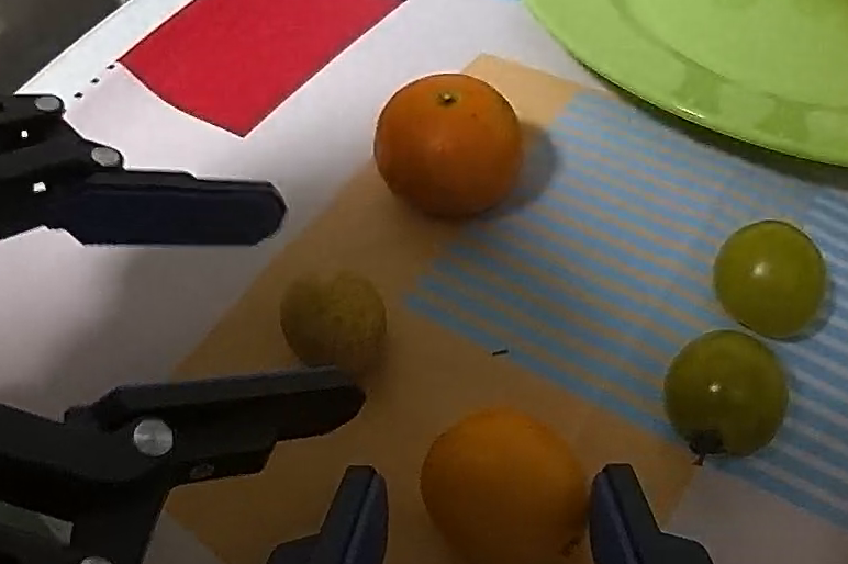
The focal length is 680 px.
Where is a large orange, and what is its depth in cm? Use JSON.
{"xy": [505, 489], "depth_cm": 12.0}
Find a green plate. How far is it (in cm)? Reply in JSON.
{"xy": [780, 59], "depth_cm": 21.9}
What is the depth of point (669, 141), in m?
0.203
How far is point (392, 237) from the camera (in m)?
0.190
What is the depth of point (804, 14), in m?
0.236
